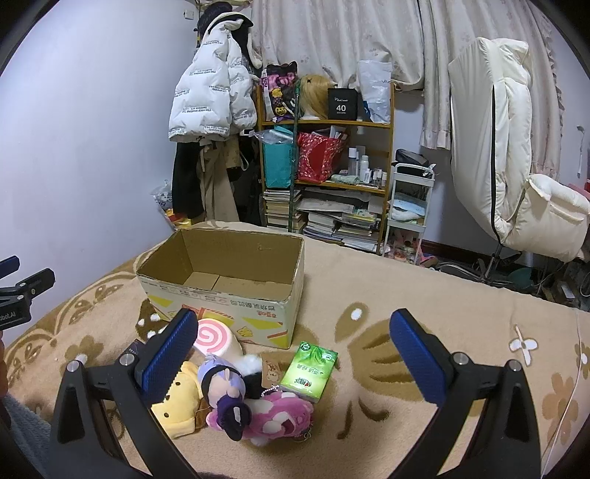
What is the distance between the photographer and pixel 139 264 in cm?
52.3

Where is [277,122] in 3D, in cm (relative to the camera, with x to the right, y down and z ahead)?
(-8.7, -63.5, 106.3)

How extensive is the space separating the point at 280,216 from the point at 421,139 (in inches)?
35.29

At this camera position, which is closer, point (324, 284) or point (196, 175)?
point (324, 284)

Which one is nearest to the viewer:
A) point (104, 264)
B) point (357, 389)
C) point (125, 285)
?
point (357, 389)

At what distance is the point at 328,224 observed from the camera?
1.241 metres

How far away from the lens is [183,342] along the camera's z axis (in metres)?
0.085

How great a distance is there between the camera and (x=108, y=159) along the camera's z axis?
889 mm

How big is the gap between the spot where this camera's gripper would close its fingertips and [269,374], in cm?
19.0

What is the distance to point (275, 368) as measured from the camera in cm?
27.9

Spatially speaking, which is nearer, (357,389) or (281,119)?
(357,389)

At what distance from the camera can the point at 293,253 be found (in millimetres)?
390

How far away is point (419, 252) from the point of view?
1168mm

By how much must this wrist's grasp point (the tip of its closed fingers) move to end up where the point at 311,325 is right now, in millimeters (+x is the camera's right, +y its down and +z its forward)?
(27, 97, 228)

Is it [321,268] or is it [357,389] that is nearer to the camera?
[357,389]

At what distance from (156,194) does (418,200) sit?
149.3 cm

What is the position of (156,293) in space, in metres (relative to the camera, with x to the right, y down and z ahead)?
(-0.213, 0.076, 0.304)

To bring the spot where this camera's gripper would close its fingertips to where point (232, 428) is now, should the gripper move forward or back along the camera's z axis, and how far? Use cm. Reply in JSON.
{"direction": "forward", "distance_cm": 2.7}

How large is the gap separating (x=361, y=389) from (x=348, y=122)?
1053 millimetres

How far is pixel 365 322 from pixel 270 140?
100.1cm

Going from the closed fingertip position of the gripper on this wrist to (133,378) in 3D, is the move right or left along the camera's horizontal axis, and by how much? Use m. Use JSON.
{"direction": "left", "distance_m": 0.056}

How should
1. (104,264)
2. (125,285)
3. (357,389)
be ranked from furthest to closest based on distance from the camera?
(104,264), (125,285), (357,389)

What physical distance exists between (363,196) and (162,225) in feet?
4.123

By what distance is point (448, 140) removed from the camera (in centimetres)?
81.2

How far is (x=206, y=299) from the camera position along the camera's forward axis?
0.280 meters

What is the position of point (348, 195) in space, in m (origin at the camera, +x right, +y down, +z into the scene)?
(0.289, -0.265, 1.168)

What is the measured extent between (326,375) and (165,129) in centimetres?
153.1
